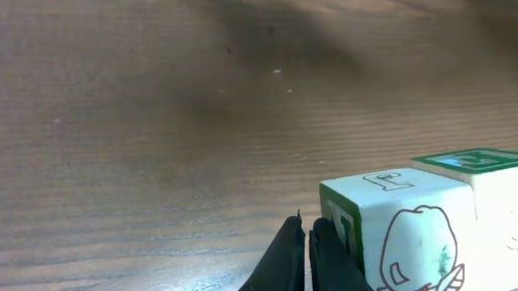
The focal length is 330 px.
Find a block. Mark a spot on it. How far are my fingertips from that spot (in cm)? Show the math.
Where the fingertips would meet: pixel (306, 235), depth ≈ 9.5 cm
Block: pixel (401, 212), depth ≈ 7.6 cm
Ahead = object depth − fingertip depth = 7.6 − 9.5 = -1.9 cm
Right of the fingertips ≈ 2.2 cm
Down from the fingertips ≈ -1.2 cm
Total distance = √(ahead² + right² + down²) = √((-1.9)² + 2.2² + (-1.2)²) = 3.1 cm
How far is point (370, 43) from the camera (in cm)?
28.0
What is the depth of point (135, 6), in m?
0.228
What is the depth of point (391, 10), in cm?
29.3
